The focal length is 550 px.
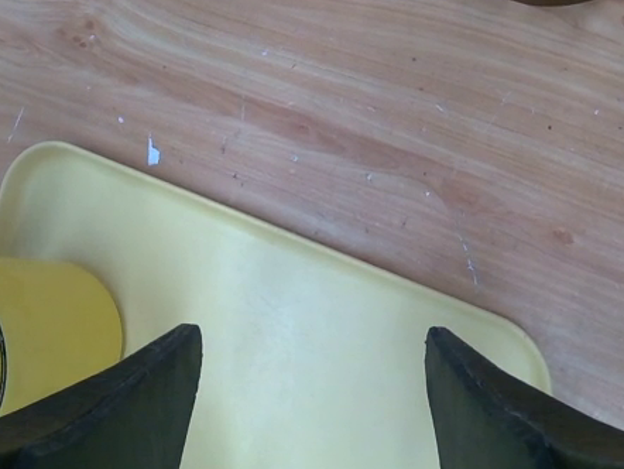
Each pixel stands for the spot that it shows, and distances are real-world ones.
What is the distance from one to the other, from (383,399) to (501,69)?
163mm

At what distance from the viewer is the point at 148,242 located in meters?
0.299

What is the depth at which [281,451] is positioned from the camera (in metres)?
0.271

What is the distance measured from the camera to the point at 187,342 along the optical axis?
0.449 feet

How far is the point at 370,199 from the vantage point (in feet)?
0.876

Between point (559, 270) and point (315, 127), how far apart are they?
0.134 m

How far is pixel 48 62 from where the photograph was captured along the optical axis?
1.068 ft

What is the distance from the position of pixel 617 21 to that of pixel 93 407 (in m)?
0.257

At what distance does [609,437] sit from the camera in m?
0.073

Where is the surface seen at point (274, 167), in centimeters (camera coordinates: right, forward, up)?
(-1.9, 28.2, 3.4)

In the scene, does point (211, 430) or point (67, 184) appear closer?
point (211, 430)

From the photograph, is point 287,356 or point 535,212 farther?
point 287,356

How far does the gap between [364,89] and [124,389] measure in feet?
0.680

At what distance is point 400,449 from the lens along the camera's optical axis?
0.254 metres

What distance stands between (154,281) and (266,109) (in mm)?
108

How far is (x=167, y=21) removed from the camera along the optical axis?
0.304 m

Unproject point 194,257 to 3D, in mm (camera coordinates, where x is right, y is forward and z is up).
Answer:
(-62, 290, -12)

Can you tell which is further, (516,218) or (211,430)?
(211,430)

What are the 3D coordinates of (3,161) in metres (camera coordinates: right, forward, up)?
(-0.182, 0.332, 0.042)

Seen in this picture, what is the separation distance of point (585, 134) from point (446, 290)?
0.092 metres

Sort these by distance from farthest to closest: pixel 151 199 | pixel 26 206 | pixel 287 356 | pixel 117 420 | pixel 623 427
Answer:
pixel 26 206 > pixel 151 199 > pixel 287 356 > pixel 623 427 > pixel 117 420

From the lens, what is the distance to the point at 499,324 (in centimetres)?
24.1

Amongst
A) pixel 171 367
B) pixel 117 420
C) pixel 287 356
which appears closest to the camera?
pixel 117 420
